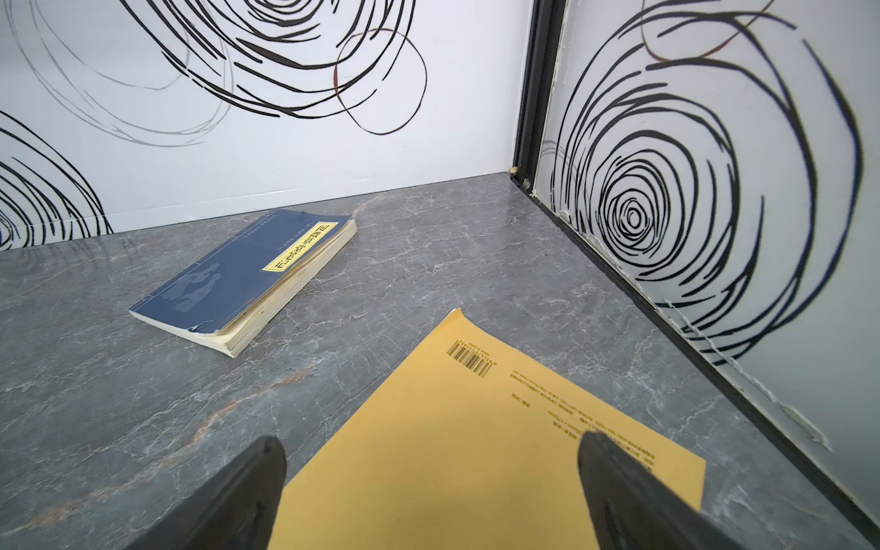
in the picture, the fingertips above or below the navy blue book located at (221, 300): below
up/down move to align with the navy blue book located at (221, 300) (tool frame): 54 mm down
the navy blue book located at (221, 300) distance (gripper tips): 260 mm
